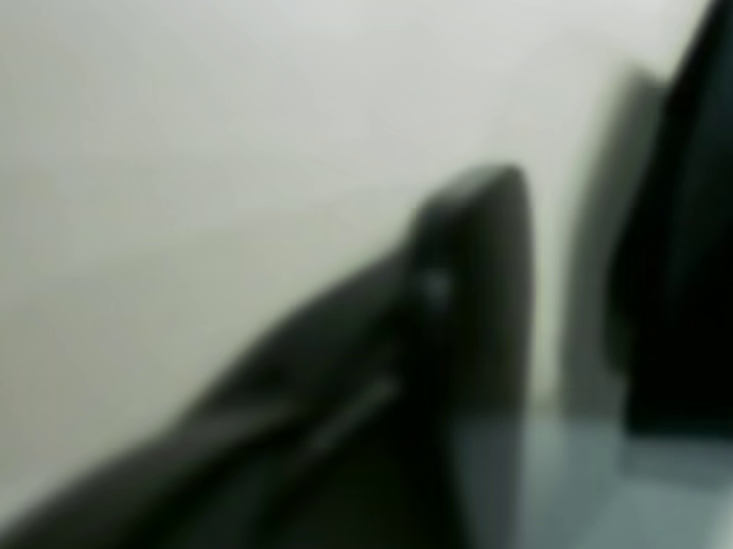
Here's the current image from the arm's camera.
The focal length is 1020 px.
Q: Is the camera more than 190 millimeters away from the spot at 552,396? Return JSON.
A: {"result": false}
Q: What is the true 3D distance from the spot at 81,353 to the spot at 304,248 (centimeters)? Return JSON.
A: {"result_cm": 2.4}
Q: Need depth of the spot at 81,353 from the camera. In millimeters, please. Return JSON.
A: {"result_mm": 115}
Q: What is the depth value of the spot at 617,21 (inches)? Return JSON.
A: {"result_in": 4.5}
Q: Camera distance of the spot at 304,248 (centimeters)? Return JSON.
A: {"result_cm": 11.6}
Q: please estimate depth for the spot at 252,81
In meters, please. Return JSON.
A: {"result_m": 0.113}
